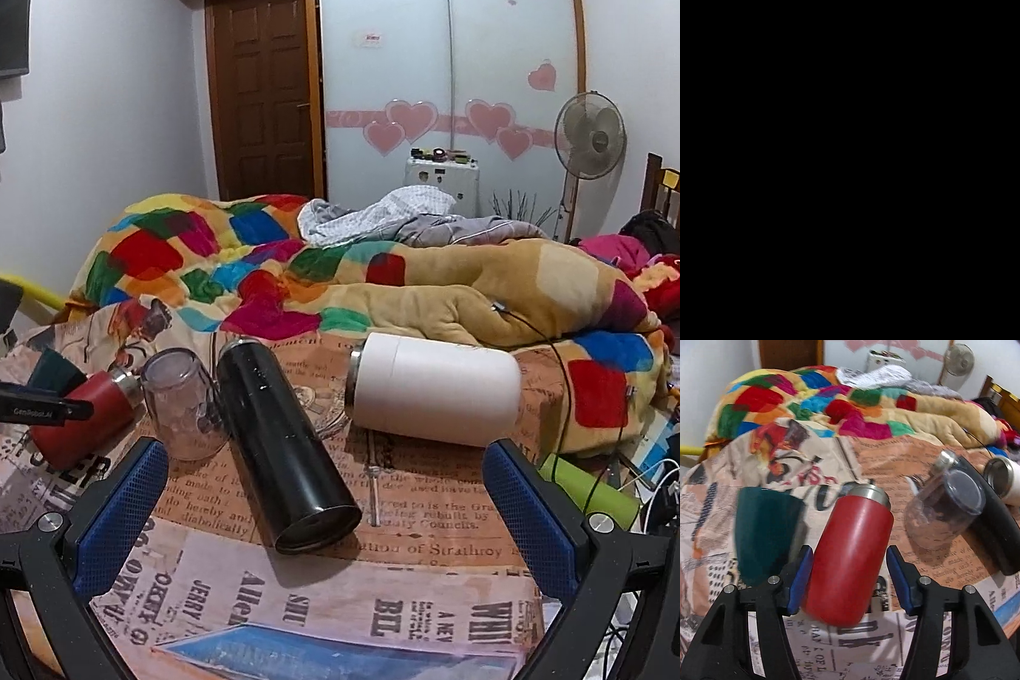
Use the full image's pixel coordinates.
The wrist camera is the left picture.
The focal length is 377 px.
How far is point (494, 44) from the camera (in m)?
1.396
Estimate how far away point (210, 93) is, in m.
2.312
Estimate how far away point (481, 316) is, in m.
0.585
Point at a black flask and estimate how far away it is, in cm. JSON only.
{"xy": [284, 446], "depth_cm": 25.1}
